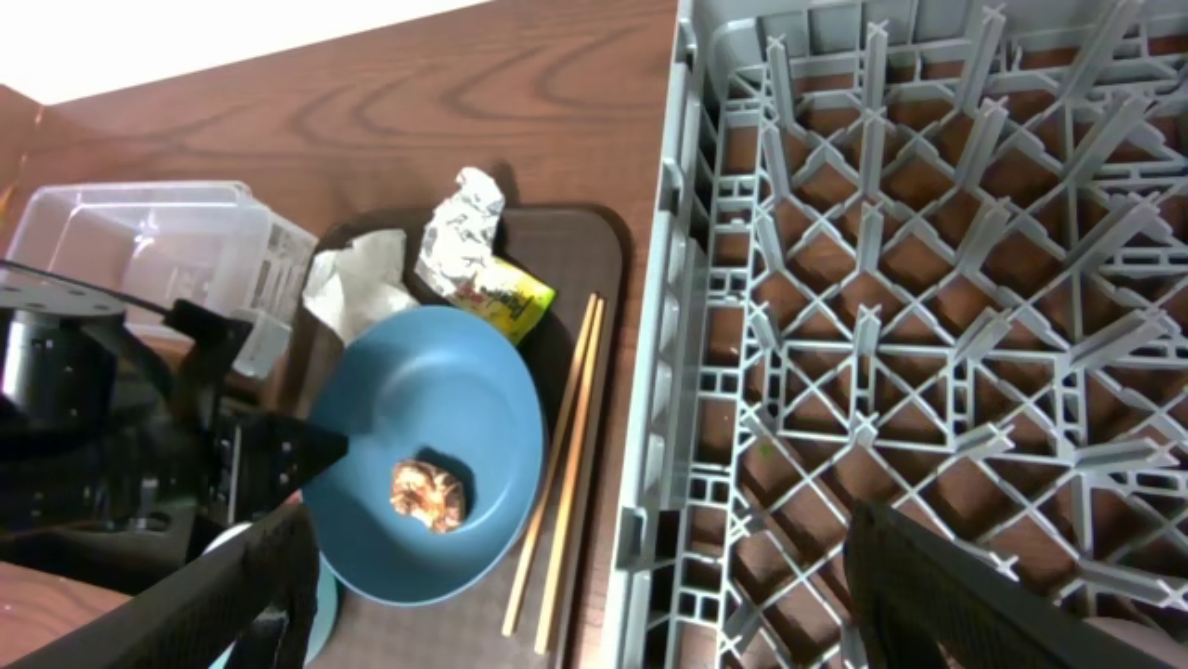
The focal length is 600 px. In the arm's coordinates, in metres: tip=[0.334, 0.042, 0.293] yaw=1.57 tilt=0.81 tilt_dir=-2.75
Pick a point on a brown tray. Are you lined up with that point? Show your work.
Brown tray: at (559, 242)
Where the gripper would land if lowered vertically: (772, 528)
Error right in the picture ≈ -0.143 m
Error up in the picture ≈ 0.208 m
Picture right, in the arm's axes = (cos(yaw), sin(yaw)) = (cos(1.57), sin(1.57)) = (0.001, 1.000)
Picture up, in the arm's axes = (-sin(yaw), cos(yaw)) = (-1.000, 0.001)
Move = error right × picture right + error up × picture up = -0.143 × (0.001, 1.000) + 0.208 × (-1.000, 0.001) = (-0.208, -0.143) m
Goal = tip + move = (0.334, 0.042) + (-0.208, -0.143) = (0.126, -0.101) m
Length of the move = √((-0.208)² + (-0.143)²) = 0.252 m
Lined up (within 0.02 m)? 0.252 ≥ 0.02, so no
